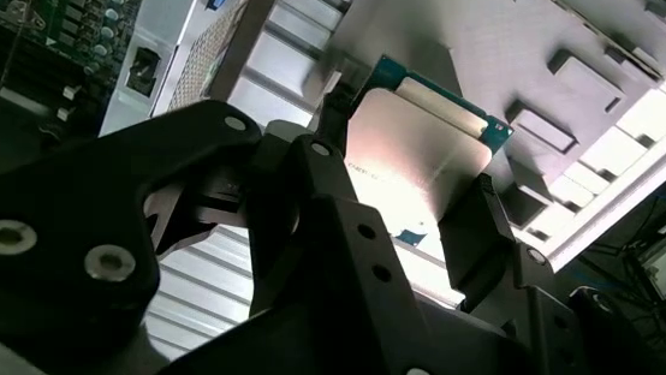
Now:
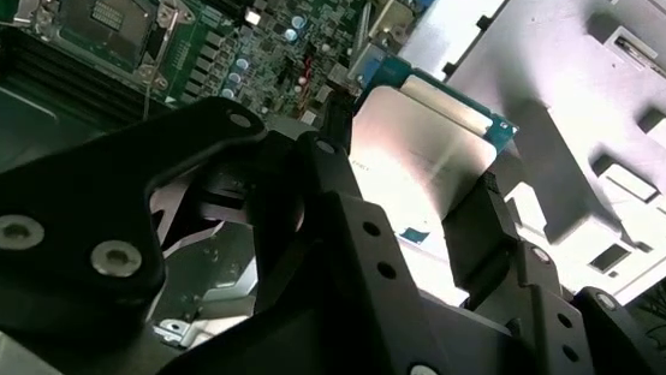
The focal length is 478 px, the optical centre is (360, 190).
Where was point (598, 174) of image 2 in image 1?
[510, 122]
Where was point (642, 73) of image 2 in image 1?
[545, 8]
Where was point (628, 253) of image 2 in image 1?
[544, 206]
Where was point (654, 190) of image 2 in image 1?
[571, 139]
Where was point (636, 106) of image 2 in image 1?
[544, 46]
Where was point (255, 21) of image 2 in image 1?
out of view
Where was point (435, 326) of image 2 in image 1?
on the gripper
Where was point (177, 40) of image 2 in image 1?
out of view
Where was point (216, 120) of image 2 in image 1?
on the gripper
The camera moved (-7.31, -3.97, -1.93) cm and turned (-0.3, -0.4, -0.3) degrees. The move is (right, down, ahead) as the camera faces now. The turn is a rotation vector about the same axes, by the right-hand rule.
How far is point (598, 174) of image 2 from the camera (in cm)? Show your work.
In image 1: (510, 122)
Lens distortion: small
With the camera's turn undone = (510, 122) rotated by (0.3, 0.4, 0.3) degrees = (514, 120)
Parallax in x = 514 - 598 = -84 px
Pixels from centre = 514 - 360 = 154 px
Depth = (focal length * move right - pixels from centre * move ahead) / parallax = (478 * (-7.31) - 154 * (-1.93)) / (-84) = (-3494.18 - (-297.22)) / (-84) = -3196.96 / (-84) = 38.1 cm
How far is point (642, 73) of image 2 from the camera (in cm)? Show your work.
In image 1: (545, 8)
Lens distortion: small
With the camera's turn undone = (545, 8) rotated by (0.3, 0.4, 0.3) degrees = (550, 6)
Parallax in x = 550 - 642 = -92 px
Pixels from centre = 550 - 360 = 190 px
Depth = (focal length * move right - pixels from centre * move ahead) / parallax = (478 * (-7.31) - 190 * (-1.93)) / (-92) = (-3494.18 - (-366.7)) / (-92) = -3127.48 / (-92) = 34.0 cm
